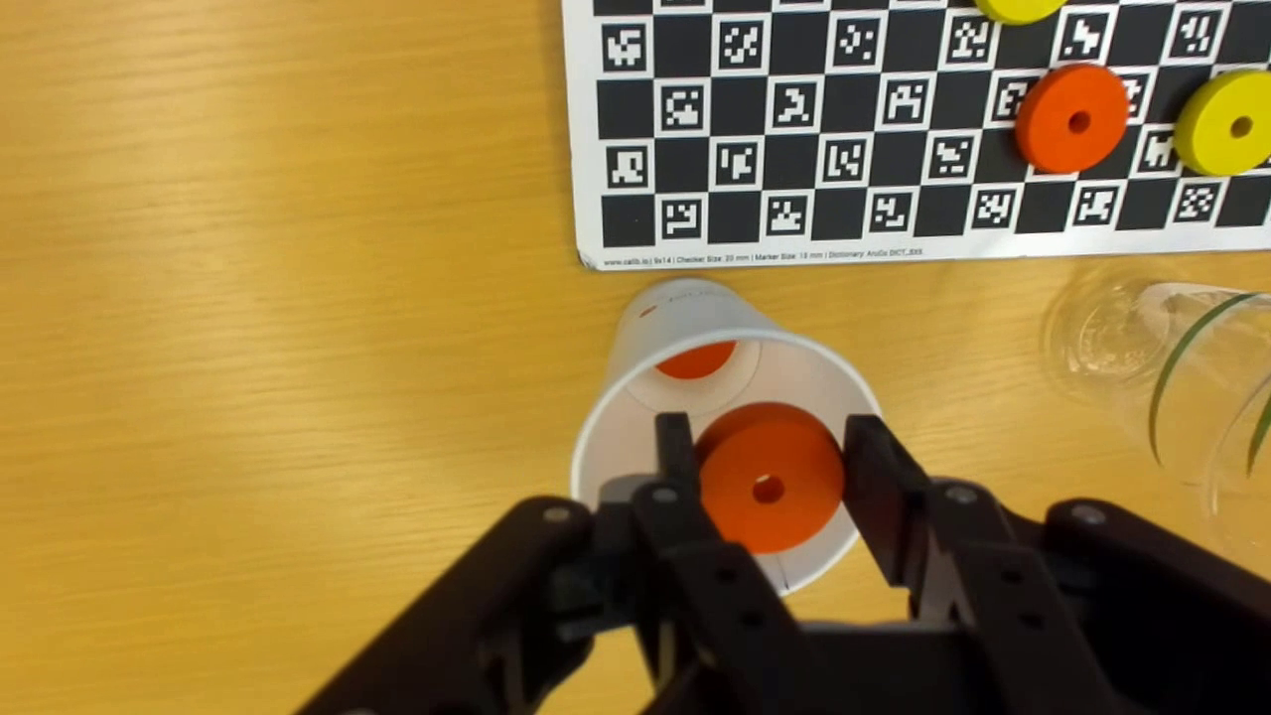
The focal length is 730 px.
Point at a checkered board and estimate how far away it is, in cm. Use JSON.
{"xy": [791, 135], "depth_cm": 26.5}
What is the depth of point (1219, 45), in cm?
25.8
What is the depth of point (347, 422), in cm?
31.0
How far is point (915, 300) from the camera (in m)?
0.301
